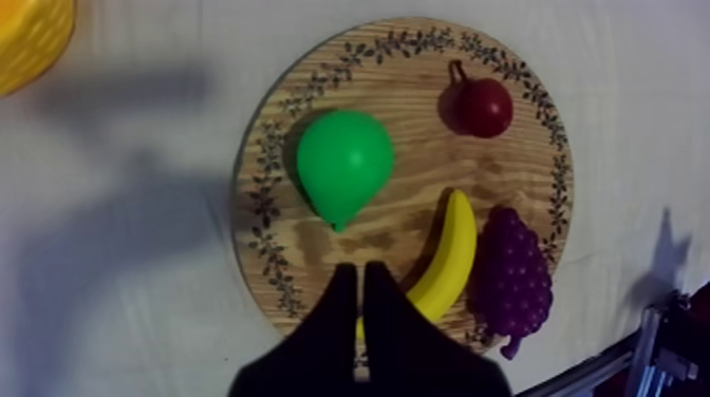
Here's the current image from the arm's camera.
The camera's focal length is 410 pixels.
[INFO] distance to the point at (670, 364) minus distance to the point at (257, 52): 11.4 cm
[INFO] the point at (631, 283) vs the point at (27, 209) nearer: the point at (27, 209)
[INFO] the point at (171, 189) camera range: 30.7 cm
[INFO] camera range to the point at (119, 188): 29.4 cm
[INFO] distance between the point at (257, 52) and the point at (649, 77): 48.6 cm
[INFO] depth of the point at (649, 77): 42.2 cm
